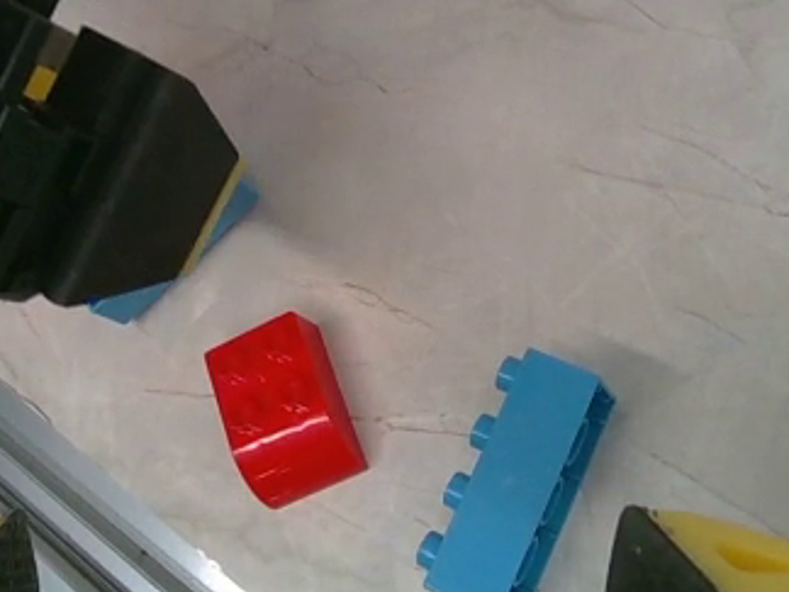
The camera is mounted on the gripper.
Q: Find the true width of the red lego at x=288, y=408. (Unit: millimeters) Format: JSON
A: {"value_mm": 36}
Q: Find the depth of the metal rail. (Unit: millimeters) Format: JSON
A: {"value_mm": 291}
Q: How long is the red lego at x=288, y=408 from one end to the other (millimeters)? Format: JSON
A: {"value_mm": 50}
Q: Which one is closer to the lens, the blue lego at x=517, y=486 or the red lego at x=288, y=408, in this image? Format: JSON
A: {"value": "blue lego"}
